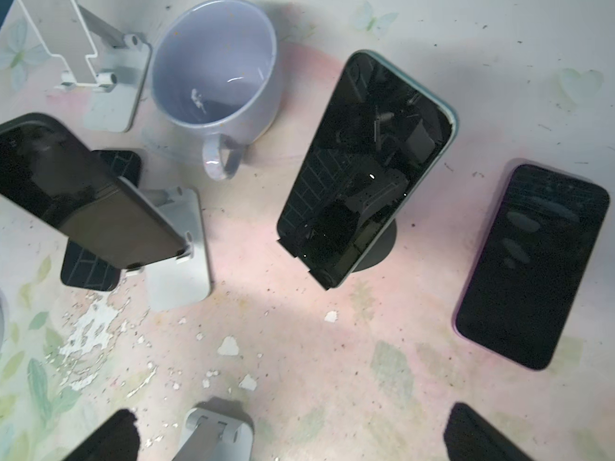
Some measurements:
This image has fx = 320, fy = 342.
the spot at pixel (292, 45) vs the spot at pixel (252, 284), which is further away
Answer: The spot at pixel (292, 45) is the more distant one.
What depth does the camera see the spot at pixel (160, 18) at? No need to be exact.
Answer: The camera is 39 cm from the spot at pixel (160, 18).
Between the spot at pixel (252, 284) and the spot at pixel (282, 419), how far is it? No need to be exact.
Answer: Best guess: 11 cm.
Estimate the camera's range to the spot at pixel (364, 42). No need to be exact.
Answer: Roughly 34 cm from the viewpoint.
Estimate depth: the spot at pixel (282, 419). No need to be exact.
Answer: It's roughly 27 cm from the lens.
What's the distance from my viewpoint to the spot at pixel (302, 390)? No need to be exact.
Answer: That's 27 cm.
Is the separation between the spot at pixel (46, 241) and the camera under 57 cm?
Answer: Yes
